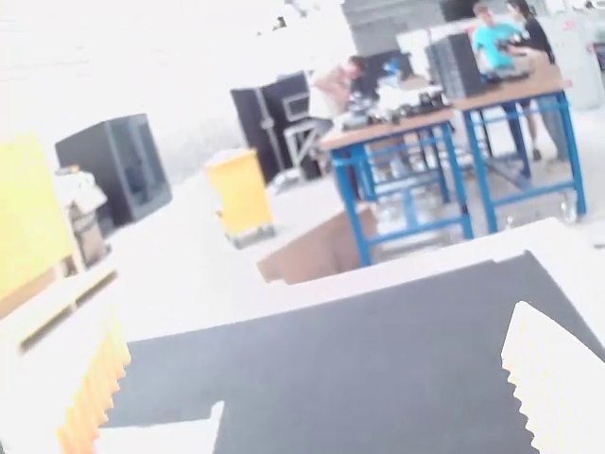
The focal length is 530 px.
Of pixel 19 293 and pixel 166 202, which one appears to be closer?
pixel 19 293

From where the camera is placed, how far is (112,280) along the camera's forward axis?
479.0cm

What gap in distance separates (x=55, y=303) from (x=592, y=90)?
6.780m

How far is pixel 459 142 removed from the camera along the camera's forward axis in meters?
5.293

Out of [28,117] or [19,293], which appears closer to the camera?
[19,293]

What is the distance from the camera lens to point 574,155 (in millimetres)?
2917

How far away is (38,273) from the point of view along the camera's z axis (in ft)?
13.753

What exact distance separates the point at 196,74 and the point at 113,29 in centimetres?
168.6

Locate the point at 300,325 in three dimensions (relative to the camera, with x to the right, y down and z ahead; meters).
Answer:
(-0.017, 0.164, 0.963)

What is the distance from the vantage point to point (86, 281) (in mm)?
4546

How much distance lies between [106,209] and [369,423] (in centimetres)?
653.0

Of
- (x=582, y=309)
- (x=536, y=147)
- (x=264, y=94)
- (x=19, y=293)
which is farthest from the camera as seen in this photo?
(x=264, y=94)

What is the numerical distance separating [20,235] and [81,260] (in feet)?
3.630

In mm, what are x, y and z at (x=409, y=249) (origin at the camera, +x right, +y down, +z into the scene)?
(638, 72, 3281)

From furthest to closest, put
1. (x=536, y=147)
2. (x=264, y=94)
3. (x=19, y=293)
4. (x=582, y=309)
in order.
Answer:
(x=264, y=94) > (x=536, y=147) > (x=19, y=293) > (x=582, y=309)

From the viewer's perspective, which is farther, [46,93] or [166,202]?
[166,202]

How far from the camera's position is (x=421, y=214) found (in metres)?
4.054

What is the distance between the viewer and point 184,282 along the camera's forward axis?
158.51 inches

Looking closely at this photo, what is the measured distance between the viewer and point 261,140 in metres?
7.059

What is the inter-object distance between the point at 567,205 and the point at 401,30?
423.1cm

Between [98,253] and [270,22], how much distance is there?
421.3 cm

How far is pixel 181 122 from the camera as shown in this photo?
7.378 meters

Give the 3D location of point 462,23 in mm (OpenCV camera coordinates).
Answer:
(1912, -2681, 5734)
